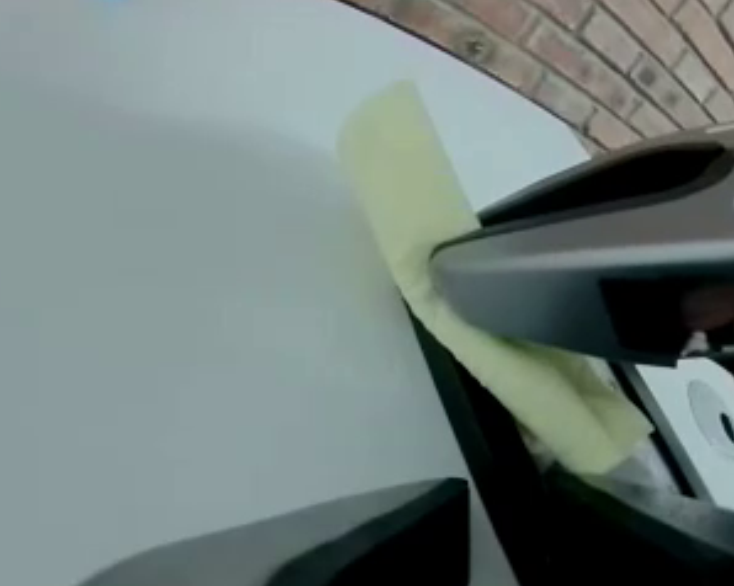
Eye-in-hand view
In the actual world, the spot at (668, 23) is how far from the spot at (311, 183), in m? ~0.618 m.
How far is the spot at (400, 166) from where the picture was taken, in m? ~0.134 m.
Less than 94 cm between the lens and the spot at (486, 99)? Yep.
